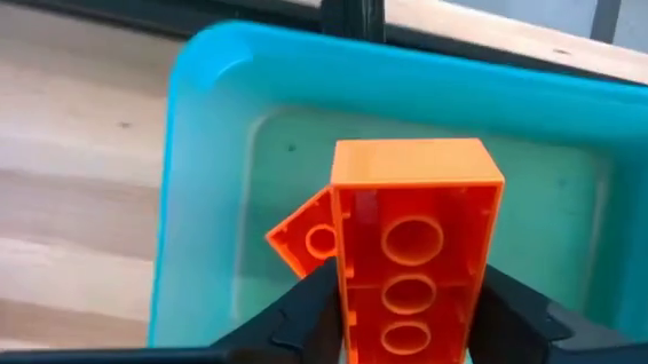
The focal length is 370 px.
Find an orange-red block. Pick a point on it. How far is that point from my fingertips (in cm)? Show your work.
Where the fingertips would meet: pixel (404, 269), depth: about 10.9 cm
Orange-red block: pixel (410, 275), depth: about 8.1 cm
Ahead = object depth - fingertip depth = 8.1 - 10.9 = -2.8 cm
Right of the fingertips: about -0.1 cm
Down from the fingertips: about -0.4 cm
Total distance = sqrt(ahead^2 + right^2 + down^2) = sqrt((-2.8)^2 + (-0.1)^2 + (-0.4)^2) = 2.8 cm
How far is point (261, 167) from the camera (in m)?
0.166
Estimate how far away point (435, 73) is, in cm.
11.5
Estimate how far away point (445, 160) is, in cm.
7.6
